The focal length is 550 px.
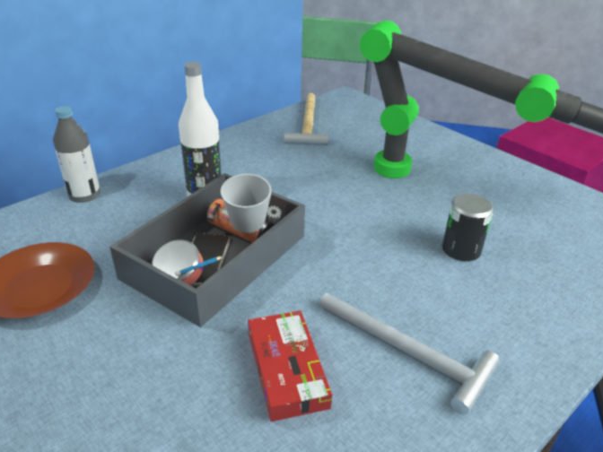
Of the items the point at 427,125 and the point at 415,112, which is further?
the point at 427,125

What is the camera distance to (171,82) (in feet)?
5.041

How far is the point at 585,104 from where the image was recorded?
1.007m

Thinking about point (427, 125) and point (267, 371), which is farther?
point (427, 125)

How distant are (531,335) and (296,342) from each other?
1.260 feet

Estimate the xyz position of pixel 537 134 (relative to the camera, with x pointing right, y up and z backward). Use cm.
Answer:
(115.9, 44.7, -272.1)

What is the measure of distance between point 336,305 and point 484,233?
1.024ft

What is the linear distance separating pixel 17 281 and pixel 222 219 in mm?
378

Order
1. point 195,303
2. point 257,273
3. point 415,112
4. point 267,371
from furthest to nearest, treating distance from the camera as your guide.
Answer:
point 415,112
point 257,273
point 195,303
point 267,371

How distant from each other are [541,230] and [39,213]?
102.9cm

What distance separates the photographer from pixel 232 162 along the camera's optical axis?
1317 mm

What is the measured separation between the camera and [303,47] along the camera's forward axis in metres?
2.399

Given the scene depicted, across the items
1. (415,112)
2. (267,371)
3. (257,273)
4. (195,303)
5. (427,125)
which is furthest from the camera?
(427,125)

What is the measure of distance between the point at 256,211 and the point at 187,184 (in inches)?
9.32

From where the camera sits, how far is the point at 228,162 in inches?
51.81

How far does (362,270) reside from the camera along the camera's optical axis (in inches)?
39.82

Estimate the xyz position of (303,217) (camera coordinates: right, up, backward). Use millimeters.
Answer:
(4, 16, -1059)

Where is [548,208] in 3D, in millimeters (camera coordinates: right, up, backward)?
(529, 37, -1188)

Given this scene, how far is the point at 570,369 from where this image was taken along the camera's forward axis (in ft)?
2.755

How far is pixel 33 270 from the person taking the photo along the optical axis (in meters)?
0.984

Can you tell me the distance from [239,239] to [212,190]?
11.7cm

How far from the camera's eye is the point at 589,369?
2.758 ft
